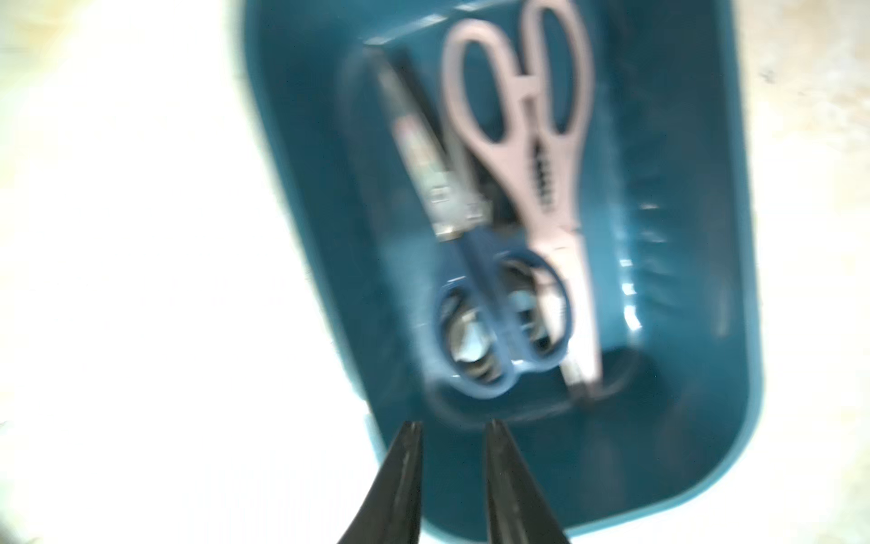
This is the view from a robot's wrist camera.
[request] am I lined up on the blue-handled scissors seen at (x=499, y=325) to within 1 cm
Write 1 for yes and 0 for no.
[reply] 0
[request] How much left-right adjustment before the fingers are lined up with the box seen at (x=705, y=329) in cm? Just the number. Positive means right.
[reply] 12.1
[request] Determine how far the end effector tips are from the pink scissors seen at (x=531, y=189). Report lengths in cm. Just the number.
[reply] 11.4
[request] The blue-handled scissors seen at (x=499, y=325) — depth in cm? Just the number.
[reply] 15.3
